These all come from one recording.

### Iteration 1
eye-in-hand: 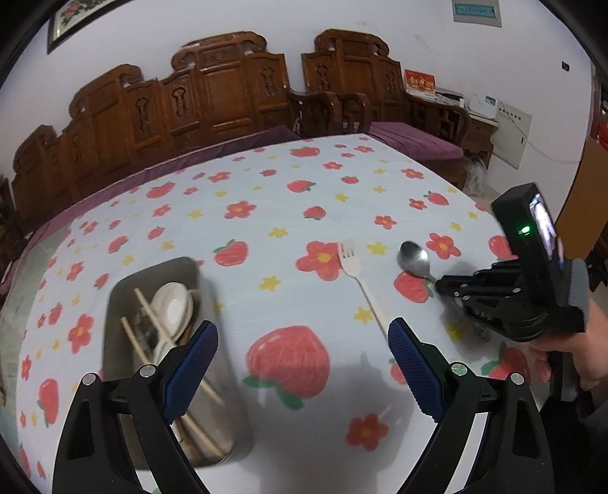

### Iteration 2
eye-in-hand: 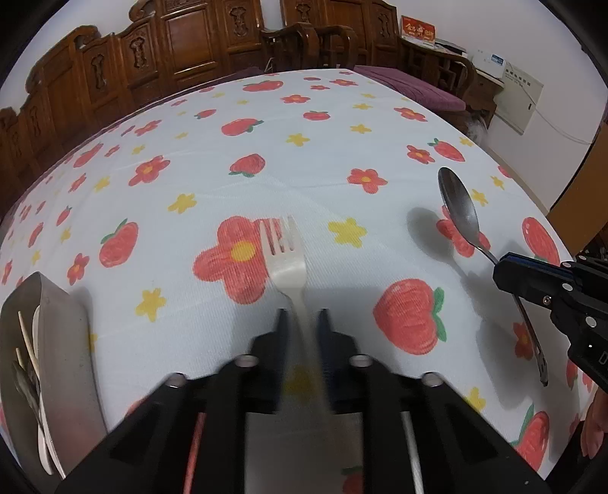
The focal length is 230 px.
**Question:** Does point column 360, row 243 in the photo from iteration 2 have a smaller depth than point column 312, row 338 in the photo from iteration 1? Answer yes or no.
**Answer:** yes

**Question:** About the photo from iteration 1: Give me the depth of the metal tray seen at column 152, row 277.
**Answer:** 9.1 in

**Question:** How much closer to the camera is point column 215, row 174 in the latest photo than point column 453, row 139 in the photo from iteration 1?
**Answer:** 30.9 in

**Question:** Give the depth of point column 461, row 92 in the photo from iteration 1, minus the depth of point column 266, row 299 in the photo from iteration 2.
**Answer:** 39.6 in

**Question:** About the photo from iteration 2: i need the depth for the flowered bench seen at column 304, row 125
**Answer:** 9.9 in

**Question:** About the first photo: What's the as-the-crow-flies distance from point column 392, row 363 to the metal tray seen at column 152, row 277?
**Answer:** 10.8 in

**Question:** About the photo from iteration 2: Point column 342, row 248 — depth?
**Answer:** 6.2 in

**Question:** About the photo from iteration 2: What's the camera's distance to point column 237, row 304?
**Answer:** 5.3 in

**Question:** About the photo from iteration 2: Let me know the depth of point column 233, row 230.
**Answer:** 6.5 in

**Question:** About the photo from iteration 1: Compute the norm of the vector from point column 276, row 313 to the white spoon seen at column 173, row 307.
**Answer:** 4.5 in

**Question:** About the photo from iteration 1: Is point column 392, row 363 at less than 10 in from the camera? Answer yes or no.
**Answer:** yes

